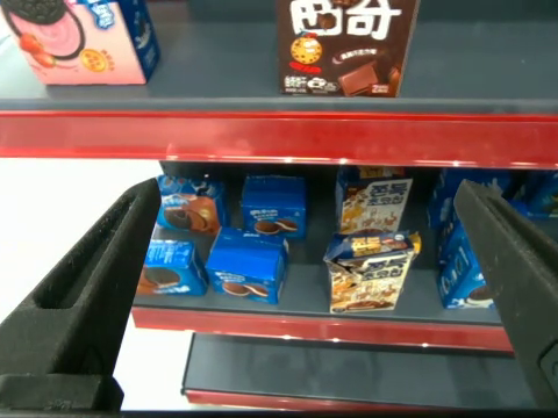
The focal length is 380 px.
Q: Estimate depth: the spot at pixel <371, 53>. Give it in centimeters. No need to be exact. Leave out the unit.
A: 22
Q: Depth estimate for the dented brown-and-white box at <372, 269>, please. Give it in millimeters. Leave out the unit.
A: 501
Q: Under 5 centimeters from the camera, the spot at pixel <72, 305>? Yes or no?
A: no
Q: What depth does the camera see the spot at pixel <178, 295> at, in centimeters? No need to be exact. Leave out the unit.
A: 60
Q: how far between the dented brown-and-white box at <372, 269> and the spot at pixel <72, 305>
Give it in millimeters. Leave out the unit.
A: 457
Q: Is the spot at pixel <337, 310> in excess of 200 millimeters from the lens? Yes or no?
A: yes
